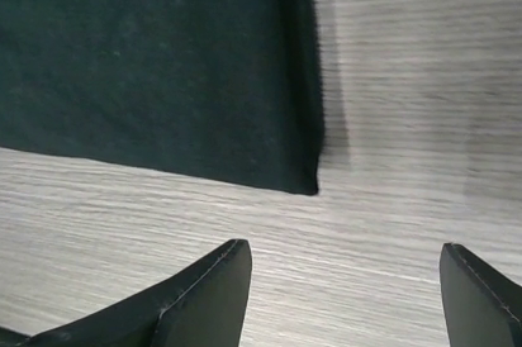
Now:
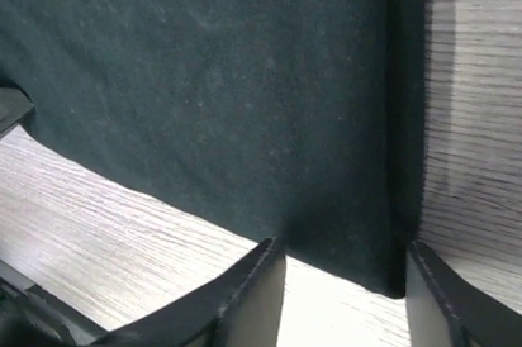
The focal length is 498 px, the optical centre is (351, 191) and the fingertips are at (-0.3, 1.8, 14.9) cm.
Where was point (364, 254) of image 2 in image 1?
[278, 155]
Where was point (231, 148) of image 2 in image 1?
[151, 89]
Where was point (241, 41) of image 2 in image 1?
out of view
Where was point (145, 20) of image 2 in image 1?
out of view
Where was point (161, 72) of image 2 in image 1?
[75, 29]
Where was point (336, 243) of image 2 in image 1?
[255, 153]
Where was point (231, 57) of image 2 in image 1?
[142, 3]
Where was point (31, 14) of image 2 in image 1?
out of view
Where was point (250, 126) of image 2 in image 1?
[166, 64]
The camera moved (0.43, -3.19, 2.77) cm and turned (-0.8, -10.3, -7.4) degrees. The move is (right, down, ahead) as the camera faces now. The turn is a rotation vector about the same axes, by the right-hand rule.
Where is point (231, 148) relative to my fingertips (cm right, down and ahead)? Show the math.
Same point in image 1: (151, 89)
Lens distortion: small
Without the rotation = (151, 89) rotated by (0.8, 10.3, 7.4) degrees = (262, 69)
Disparity in y = 69 − 148 = -79 px
Pixels from centre = 69 − 191 = -122 px
Depth = (focal length × move down − pixels from centre × move ahead) / disparity = (498 × (-3.19) − (-122) × 2.77) / (-79) = (-1588.62 − (-337.94)) / (-79) = -1250.68 / (-79) = 15.8 cm
Right of the camera = (x − centre x) × depth / focal length = (231 − 351) × 15.8 / 498 = -3.8 cm
Down from the camera = (y − centre y) × depth / focal length = (148 − 191) × 15.8 / 498 = -1.4 cm
From the fingertips = (right, down, depth) − fingertips = (-3.8, -1.4, 15.8) − (-0.3, 1.8, 14.9) = (-3.5, -3.2, 0.9) cm
If I closed now, would that point be between the fingertips? no
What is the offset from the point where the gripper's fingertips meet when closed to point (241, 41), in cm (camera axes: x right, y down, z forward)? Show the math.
Same point in image 1: out of view, so can't triangulate
Estimated depth ≈ 14.1 cm
Right of the camera = (x − centre x) × depth / focal length = (241 − 351) × 14.1 / 498 = -3.1 cm
Down from the camera = (y − centre y) × depth / focal length = (41 − 191) × 14.1 / 498 = -4.2 cm
From the fingertips = (right, down, depth) − fingertips = (-3.1, -4.2, 14.1) − (-0.3, 1.8, 14.9) = (-2.8, -6.0, -0.8) cm
If I closed now, would that point be between the fingertips? no
